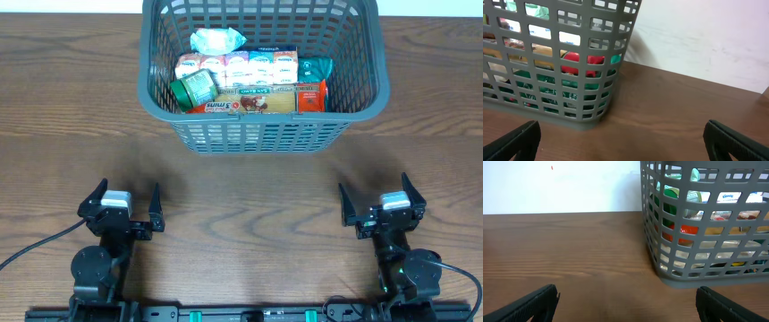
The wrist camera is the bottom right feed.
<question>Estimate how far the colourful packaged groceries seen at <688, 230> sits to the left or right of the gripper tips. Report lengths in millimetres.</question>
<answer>86 millimetres right</answer>
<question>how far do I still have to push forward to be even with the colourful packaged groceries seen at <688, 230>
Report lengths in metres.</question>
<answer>0.117 metres</answer>
